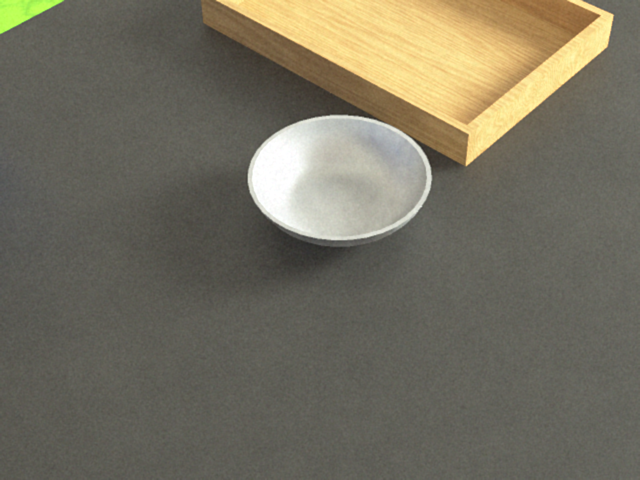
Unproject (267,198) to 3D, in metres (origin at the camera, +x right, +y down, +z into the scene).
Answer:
(-0.034, -0.027, 0.776)

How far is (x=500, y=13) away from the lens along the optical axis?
937mm

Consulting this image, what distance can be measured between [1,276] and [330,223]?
212 mm

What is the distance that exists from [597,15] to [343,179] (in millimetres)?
246

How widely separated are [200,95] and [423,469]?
355 millimetres

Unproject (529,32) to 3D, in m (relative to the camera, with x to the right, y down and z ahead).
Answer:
(0.162, -0.160, 0.919)

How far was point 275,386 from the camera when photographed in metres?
0.688

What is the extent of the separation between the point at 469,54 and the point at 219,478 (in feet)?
1.336

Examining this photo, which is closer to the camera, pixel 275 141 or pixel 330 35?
pixel 275 141

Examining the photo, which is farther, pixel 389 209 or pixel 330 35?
pixel 330 35

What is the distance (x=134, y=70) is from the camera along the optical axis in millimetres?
897

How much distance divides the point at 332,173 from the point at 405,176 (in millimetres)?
51

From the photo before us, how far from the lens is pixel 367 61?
2.941 feet

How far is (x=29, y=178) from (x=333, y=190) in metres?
0.209

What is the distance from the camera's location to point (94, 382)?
0.692 m

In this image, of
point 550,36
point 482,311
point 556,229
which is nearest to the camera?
point 482,311

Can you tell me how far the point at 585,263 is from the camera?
0.753m

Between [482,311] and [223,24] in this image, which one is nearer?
[482,311]

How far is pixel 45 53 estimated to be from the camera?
913 millimetres

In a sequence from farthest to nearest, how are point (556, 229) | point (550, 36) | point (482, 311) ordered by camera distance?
point (550, 36) → point (556, 229) → point (482, 311)

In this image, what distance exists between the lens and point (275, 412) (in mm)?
676

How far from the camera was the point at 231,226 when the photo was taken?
780 mm

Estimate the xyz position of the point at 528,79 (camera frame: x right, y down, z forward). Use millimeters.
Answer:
(146, -113, 837)
